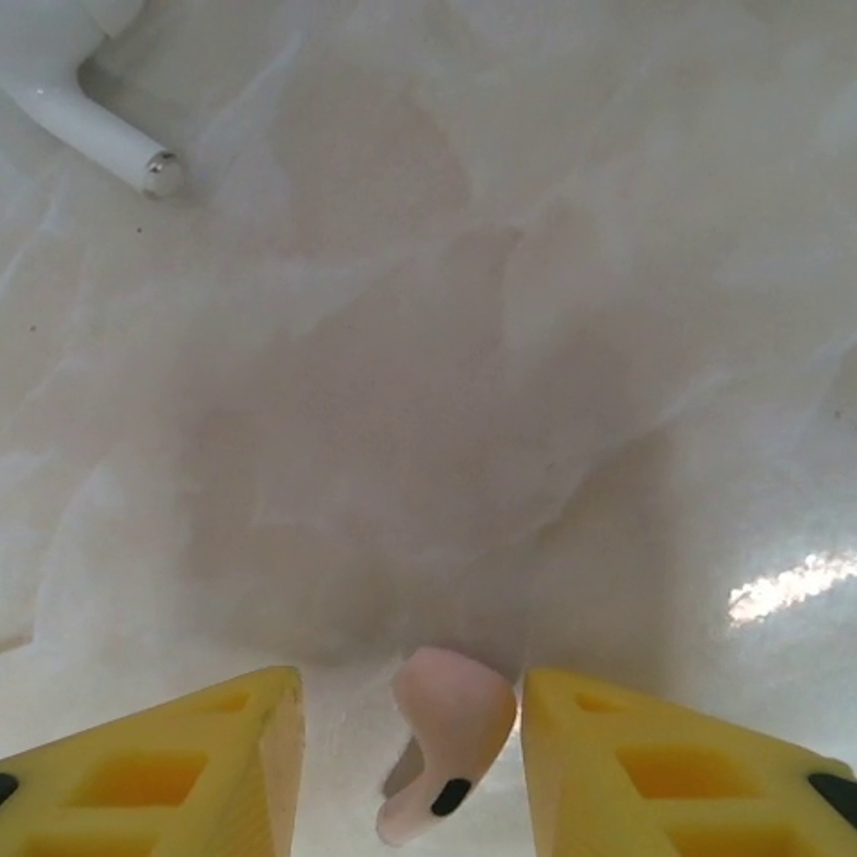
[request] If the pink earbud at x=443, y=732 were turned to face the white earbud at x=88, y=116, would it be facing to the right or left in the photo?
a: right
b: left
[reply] b: left
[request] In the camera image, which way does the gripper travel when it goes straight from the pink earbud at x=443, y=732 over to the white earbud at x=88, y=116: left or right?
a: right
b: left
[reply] b: left
